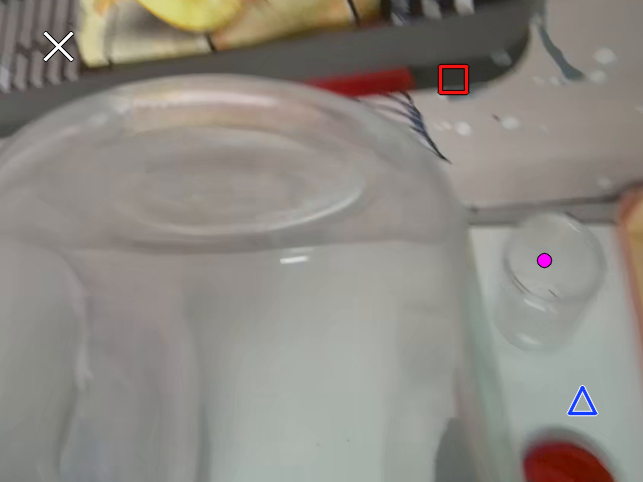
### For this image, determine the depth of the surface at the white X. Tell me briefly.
Roughly 12 in from the viewpoint.

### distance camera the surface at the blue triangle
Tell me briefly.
It's about 19 in away.

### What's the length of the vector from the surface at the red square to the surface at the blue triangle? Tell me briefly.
It's about 13 in.

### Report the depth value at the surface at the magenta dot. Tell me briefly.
Looks like 17 in.

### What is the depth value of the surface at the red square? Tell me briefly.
Roughly 10 in.

